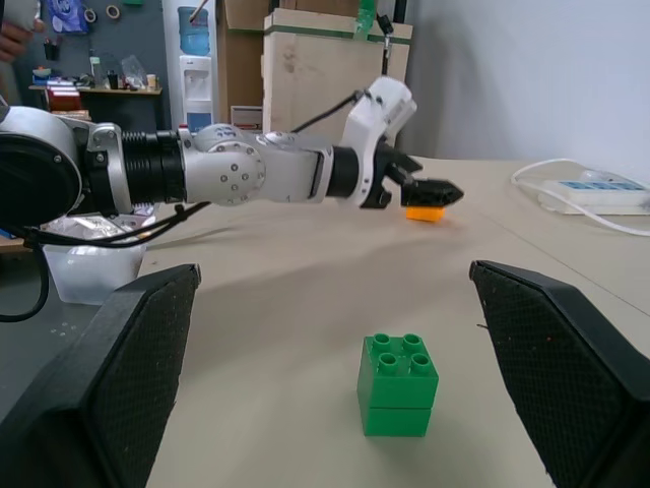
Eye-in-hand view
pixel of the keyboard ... not visible
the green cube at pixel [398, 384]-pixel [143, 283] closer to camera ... pixel [143, 283]
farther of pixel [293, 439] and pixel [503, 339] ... pixel [293, 439]
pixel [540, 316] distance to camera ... 75 millimeters
